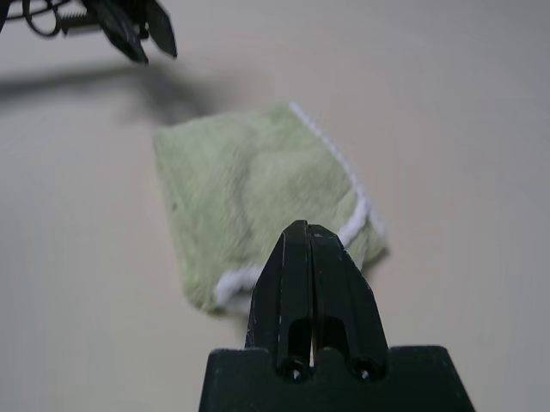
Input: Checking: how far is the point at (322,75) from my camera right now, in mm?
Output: ~416 millimetres
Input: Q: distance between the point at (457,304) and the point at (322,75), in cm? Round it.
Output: ~31 centimetres
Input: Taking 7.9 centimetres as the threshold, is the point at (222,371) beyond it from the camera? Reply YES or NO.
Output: NO
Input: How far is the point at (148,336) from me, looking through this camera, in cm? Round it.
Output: ~19 centimetres
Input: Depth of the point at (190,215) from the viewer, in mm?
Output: ~211 millimetres
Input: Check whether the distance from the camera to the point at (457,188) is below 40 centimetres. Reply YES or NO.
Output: YES
